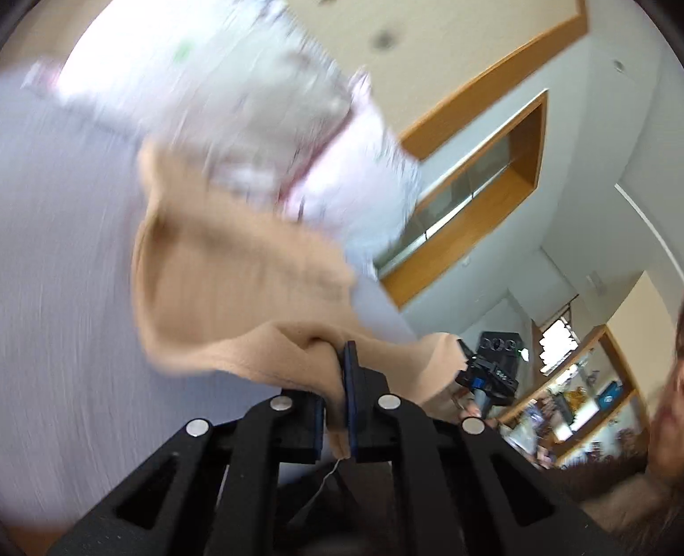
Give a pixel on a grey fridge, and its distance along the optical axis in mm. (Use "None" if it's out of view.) None
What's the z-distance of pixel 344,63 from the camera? 532 mm
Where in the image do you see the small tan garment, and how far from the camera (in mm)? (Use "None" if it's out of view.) 230,286, 255 mm
